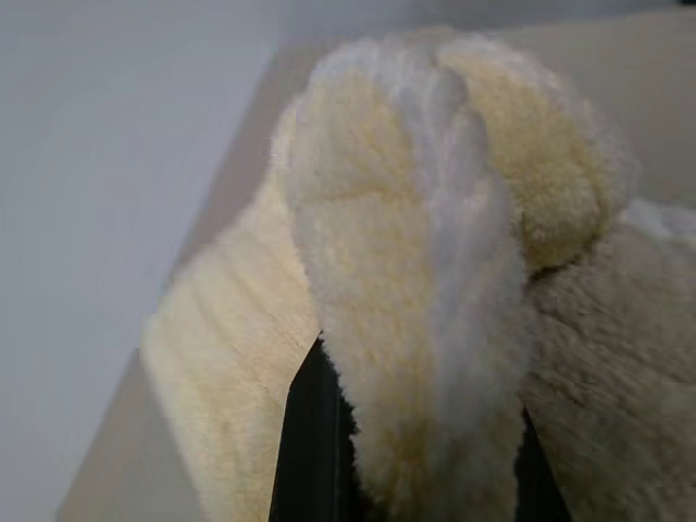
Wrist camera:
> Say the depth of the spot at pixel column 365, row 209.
2.5 inches
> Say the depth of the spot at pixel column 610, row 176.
3.1 inches
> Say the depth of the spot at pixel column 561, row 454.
3.0 inches
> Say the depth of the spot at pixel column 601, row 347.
3.2 inches
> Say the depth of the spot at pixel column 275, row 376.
4.2 inches
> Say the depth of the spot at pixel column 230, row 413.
4.1 inches
